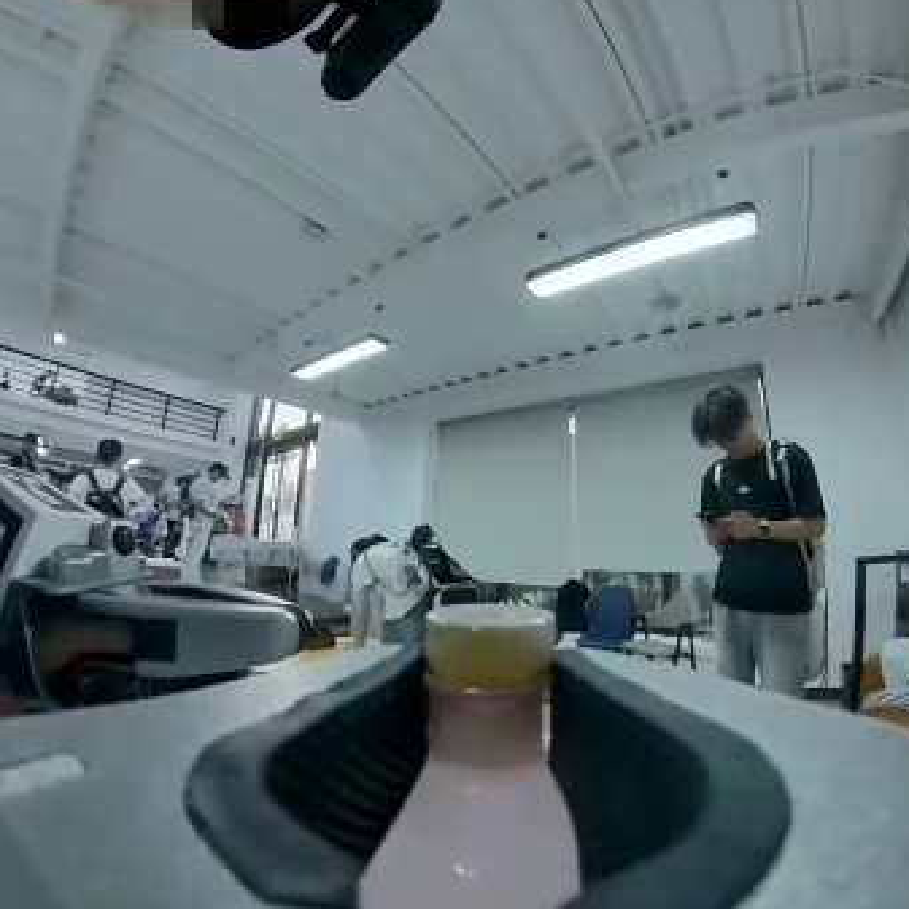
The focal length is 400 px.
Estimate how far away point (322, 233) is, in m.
2.35
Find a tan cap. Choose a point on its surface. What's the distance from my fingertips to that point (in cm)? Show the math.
Where the fingertips would meet: at (456, 645), depth ≈ 10.7 cm
Tan cap: at (476, 643), depth ≈ 9.8 cm
Ahead = object depth - fingertip depth = 9.8 - 10.7 = -0.9 cm
Right of the fingertips ≈ 0.6 cm
Down from the fingertips ≈ -0.5 cm
Distance = √(ahead² + right² + down²) = √((-0.9)² + 0.6² + (-0.5)²) = 1.2 cm
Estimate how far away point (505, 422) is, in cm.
469.0
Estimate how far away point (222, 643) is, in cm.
15.9
